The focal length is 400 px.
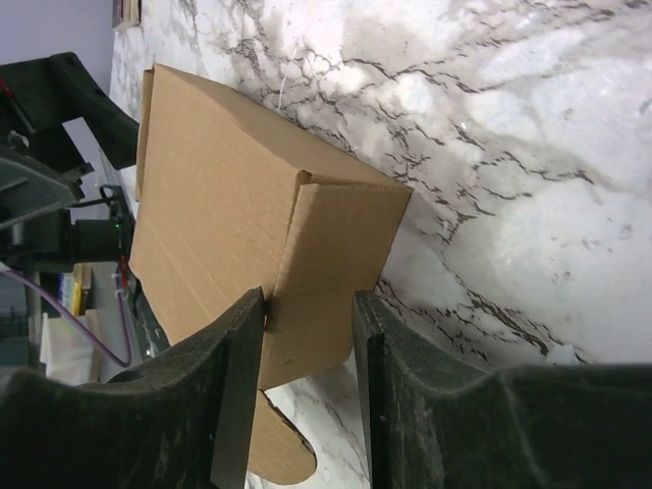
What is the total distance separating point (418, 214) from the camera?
156 millimetres

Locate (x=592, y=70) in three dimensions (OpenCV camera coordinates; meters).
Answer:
(0.071, -0.047, 0.107)

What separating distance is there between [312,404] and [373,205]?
0.426 ft

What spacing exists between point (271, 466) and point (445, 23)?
18.6 centimetres

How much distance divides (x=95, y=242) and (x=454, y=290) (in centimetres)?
54.3

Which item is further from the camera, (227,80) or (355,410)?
(227,80)

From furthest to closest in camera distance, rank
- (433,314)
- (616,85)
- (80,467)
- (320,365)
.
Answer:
(320,365), (433,314), (616,85), (80,467)

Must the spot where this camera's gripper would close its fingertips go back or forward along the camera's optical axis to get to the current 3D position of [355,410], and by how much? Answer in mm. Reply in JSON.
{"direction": "forward", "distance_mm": 43}

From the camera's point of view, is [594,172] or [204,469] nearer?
[204,469]

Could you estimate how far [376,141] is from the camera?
173 millimetres

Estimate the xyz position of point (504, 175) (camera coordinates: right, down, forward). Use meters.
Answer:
(0.056, -0.023, 0.127)

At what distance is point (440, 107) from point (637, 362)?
0.099 meters

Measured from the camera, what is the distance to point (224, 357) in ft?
0.294

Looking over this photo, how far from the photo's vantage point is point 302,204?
0.423 feet

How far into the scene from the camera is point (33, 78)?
1.033 feet

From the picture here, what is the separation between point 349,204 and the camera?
0.454 feet

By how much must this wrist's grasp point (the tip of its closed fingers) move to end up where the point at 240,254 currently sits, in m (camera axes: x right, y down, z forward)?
(-0.028, -0.015, 0.013)

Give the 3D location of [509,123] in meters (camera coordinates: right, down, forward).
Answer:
(0.057, -0.039, 0.126)

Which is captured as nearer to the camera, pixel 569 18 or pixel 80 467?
pixel 80 467

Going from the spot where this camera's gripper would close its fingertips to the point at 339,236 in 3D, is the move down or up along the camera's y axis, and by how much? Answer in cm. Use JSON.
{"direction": "up", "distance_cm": 2.2}

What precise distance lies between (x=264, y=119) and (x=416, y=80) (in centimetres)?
7.8

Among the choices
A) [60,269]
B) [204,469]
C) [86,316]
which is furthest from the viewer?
[86,316]

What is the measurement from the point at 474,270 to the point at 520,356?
0.101 feet

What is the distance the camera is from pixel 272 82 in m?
0.240

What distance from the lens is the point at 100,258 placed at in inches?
21.98

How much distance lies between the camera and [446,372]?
73mm

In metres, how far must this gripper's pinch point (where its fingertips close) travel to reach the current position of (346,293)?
0.020
